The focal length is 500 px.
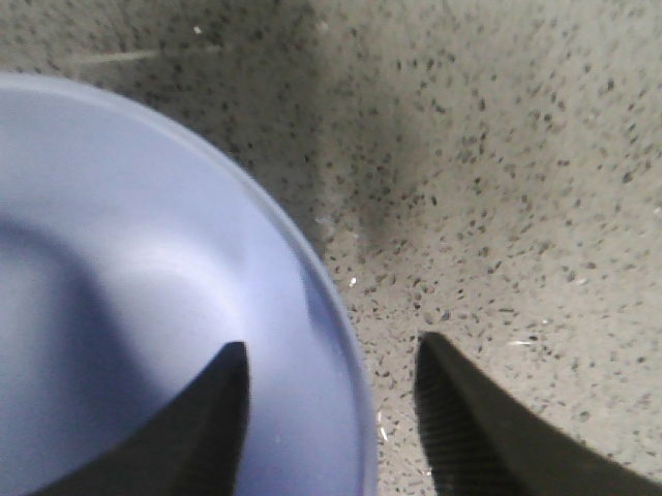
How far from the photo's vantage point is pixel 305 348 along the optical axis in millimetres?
127

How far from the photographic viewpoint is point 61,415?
0.538 ft

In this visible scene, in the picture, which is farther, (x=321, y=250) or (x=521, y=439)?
(x=321, y=250)

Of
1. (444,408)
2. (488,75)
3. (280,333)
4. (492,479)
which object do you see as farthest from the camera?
(488,75)

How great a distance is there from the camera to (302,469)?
12.1cm

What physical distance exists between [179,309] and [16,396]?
5.9cm

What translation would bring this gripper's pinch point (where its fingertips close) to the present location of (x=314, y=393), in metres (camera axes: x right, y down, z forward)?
(-0.006, 0.006, 0.005)

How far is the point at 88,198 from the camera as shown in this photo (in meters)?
0.145

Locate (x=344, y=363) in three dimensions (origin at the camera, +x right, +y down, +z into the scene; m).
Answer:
(0.002, 0.025, 0.099)

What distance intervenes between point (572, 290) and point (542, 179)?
0.121 feet

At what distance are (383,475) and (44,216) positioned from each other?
13.5cm

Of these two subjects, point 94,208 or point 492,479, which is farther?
point 94,208

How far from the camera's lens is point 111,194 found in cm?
14.2

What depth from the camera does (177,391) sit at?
0.535 ft

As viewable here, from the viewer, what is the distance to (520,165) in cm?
16.2

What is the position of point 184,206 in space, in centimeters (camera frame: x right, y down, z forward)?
(-4.2, -0.9, 14.1)

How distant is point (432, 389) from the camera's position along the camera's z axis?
94 mm

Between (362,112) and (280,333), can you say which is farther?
(362,112)

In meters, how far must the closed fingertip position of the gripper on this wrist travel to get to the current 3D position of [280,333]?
0.028

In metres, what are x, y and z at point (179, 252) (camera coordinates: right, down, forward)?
(-0.048, 0.005, 0.157)

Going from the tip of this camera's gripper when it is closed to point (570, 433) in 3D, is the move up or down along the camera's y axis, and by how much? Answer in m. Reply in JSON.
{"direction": "down", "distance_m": 0.031}

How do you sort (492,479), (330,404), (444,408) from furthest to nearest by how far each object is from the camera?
1. (330,404)
2. (444,408)
3. (492,479)

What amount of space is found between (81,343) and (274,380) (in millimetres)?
70

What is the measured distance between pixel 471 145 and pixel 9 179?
0.433 ft

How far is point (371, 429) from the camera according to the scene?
9.8cm

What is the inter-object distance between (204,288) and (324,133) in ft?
0.207

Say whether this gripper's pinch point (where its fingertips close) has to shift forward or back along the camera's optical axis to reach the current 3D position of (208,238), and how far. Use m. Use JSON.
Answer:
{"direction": "forward", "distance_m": 0.031}
